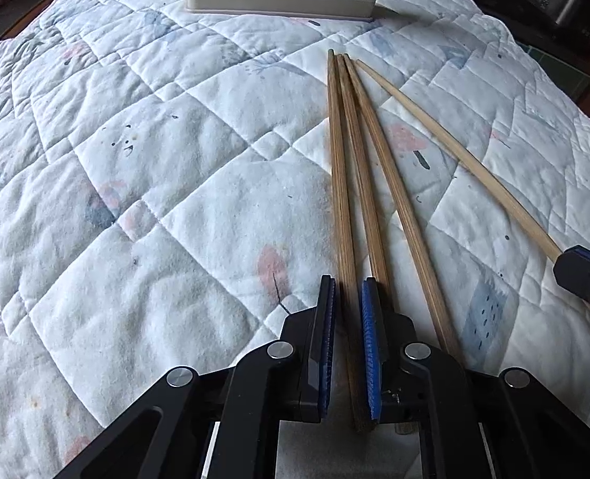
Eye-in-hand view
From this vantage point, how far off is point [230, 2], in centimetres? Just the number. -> 23.2
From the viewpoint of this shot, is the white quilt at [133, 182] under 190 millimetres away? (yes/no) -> yes
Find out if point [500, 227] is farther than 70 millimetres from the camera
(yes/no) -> yes
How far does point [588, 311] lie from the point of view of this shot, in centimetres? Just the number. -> 13.3
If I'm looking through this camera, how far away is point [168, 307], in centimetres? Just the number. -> 11.5
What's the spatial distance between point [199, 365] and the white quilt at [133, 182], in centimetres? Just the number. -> 8.8
